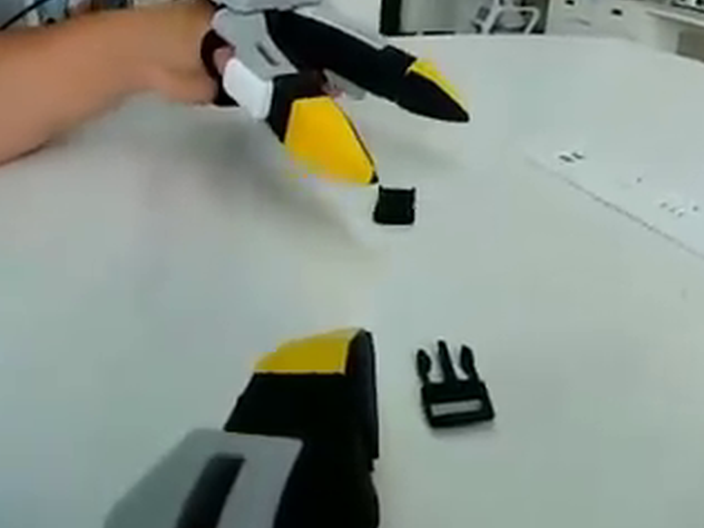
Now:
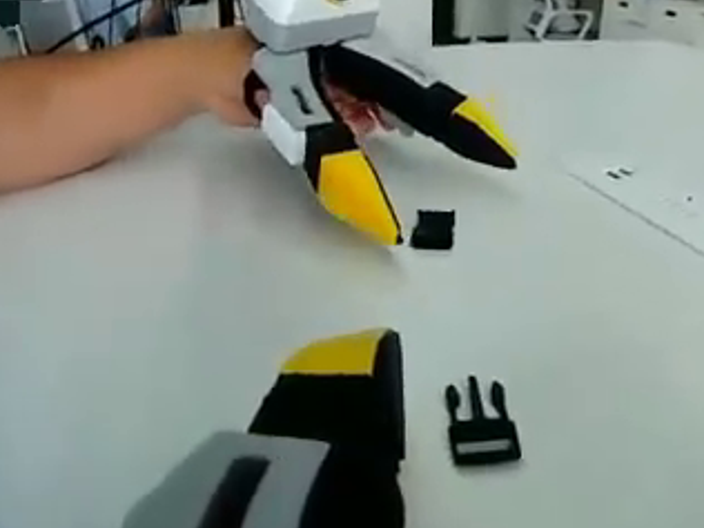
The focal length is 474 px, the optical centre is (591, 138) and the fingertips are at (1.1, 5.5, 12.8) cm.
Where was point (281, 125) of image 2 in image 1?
[247, 77]
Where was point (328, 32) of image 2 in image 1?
out of view
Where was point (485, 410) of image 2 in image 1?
[456, 372]
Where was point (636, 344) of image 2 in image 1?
[598, 313]
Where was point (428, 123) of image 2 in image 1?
[381, 84]
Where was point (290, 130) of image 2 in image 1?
[257, 81]
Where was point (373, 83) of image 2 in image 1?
[325, 49]
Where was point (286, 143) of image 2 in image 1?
[251, 95]
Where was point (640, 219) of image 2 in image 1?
[593, 198]
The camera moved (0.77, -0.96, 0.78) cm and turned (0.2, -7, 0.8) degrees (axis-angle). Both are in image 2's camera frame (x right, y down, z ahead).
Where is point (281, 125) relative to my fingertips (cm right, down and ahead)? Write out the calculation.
Match in image 1: (247, 77)
Lens distortion: too large to triangulate
Depth by eye ≈ 20.4 cm
Right of the camera ≈ -15.8 cm
Down from the camera ≈ -0.7 cm
Offset = (right, down, depth) − fingertips = (-15.8, -0.7, 20.4) − (1.1, 5.5, 12.8) = (-16.9, -6.2, 7.6) cm
Would the fingertips close on that exact spot? no
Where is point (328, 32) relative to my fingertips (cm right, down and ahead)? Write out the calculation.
Match in image 1: out of view, so can't triangulate
Depth by eye ≈ 24.1 cm
Right of the camera ≈ -15.3 cm
Down from the camera ≈ -6.2 cm
Offset = (right, down, depth) − fingertips = (-15.3, -6.2, 24.1) − (1.1, 5.5, 12.8) = (-16.4, -11.7, 11.3) cm
Would the fingertips close on that exact spot? no
